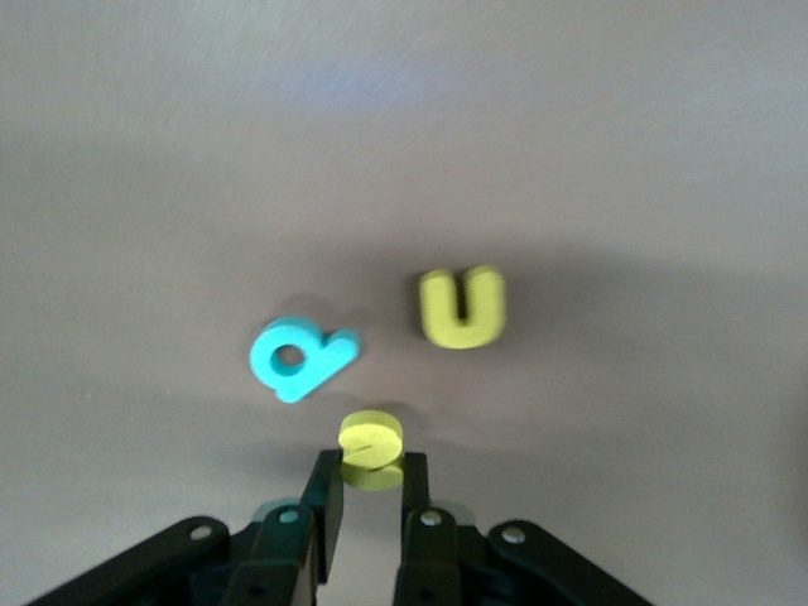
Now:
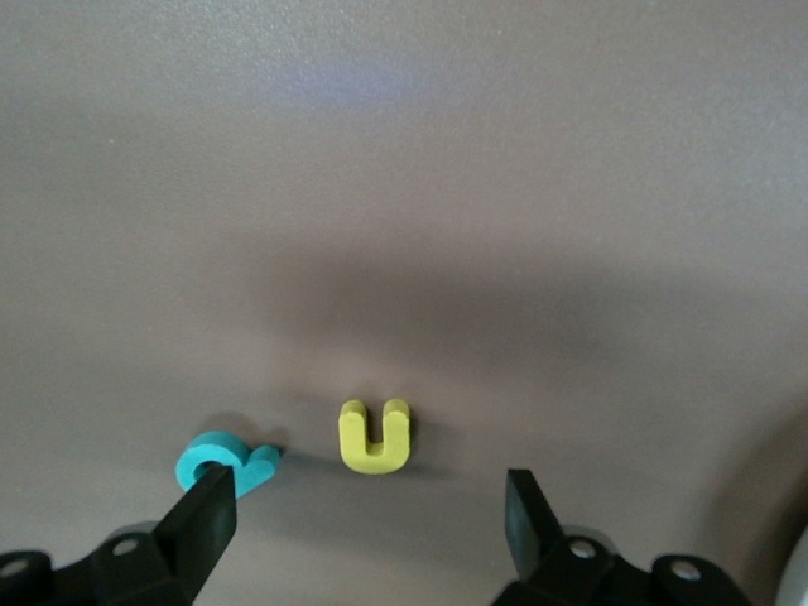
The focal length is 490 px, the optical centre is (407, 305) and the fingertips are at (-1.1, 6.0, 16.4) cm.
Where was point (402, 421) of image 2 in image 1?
[495, 283]
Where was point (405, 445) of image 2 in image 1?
[500, 311]
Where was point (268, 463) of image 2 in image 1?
[349, 344]
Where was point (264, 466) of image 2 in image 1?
[345, 347]
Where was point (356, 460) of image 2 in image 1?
[446, 333]
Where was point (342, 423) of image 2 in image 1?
[427, 291]
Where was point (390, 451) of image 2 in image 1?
[483, 320]
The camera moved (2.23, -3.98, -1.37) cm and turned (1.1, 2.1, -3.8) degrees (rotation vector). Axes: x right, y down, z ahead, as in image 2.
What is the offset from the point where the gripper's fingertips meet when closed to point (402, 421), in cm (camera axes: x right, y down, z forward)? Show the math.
Match in image 1: (495, 283)
Lens distortion: small
Without the rotation = (495, 283) rotated by (-1.1, -2.1, 3.8) degrees = (477, 298)
Parallax in y = 298 - 421 = -123 px
Pixels from centre = 298 - 305 = -7 px
Depth = (focal length · move down - pixels from centre · move ahead) / parallax = (490 · (-3.98) - (-7) · (-1.37)) / (-123) = (-1950.2 - 9.59) / (-123) = -1959.79 / (-123) = 15.9 cm
Right of the camera = (x - centre x) · depth / focal length = (402 - 407) · 15.9 / 490 = -0.2 cm
Down from the camera = (y - centre y) · depth / focal length = (421 - 305) · 15.9 / 490 = 3.8 cm
Offset = (right, down, depth) - fingertips = (-0.2, 3.8, 15.9) - (-1.1, 6.0, 16.4) = (0.9, -2.2, -0.5) cm
Between the fingers? no
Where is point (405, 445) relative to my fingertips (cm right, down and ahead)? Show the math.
Match in image 1: (500, 311)
Lens distortion: small
Without the rotation = (500, 311) rotated by (-1.1, -2.1, 3.8) degrees = (481, 326)
Parallax in y = 326 - 445 = -119 px
Pixels from centre = 326 - 305 = 21 px
Depth = (focal length · move down - pixels from centre · move ahead) / parallax = (490 · (-3.98) - 21 · (-1.37)) / (-119) = (-1950.2 - (-28.77)) / (-119) = -1921.43 / (-119) = 16.1 cm
Right of the camera = (x - centre x) · depth / focal length = (405 - 407) · 16.1 / 490 = -0.1 cm
Down from the camera = (y - centre y) · depth / focal length = (445 - 305) · 16.1 / 490 = 4.6 cm
Offset = (right, down, depth) - fingertips = (-0.1, 4.6, 16.1) - (-1.1, 6.0, 16.4) = (1.0, -1.4, -0.3) cm
Between the fingers? maybe
